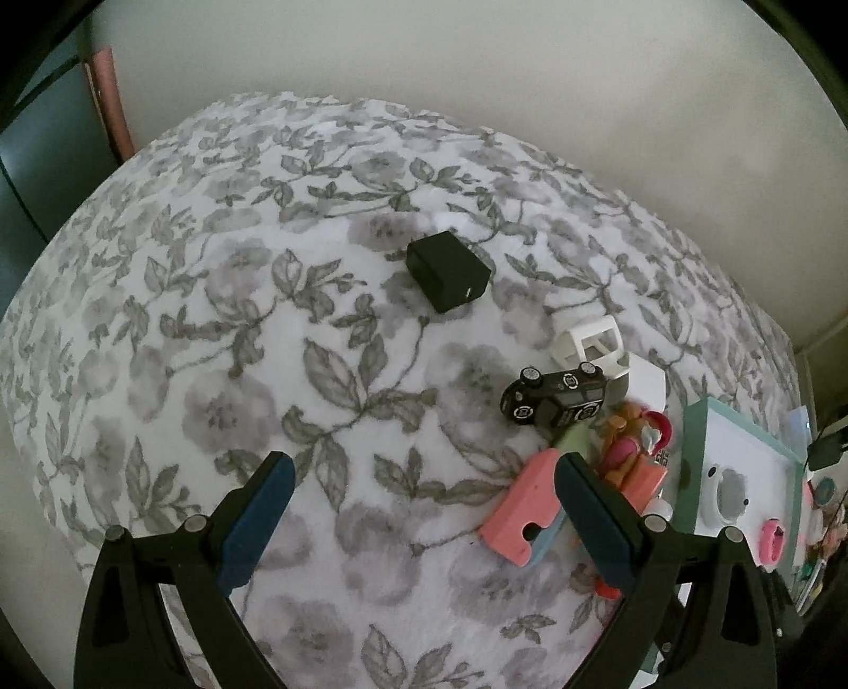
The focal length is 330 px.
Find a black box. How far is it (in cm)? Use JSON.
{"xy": [451, 276], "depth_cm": 20.8}
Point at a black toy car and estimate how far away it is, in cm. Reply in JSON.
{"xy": [546, 400], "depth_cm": 17.9}
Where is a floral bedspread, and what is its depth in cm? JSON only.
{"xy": [228, 305], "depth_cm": 21.4}
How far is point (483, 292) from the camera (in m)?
0.236
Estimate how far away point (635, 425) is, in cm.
17.9
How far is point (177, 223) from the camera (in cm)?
24.7
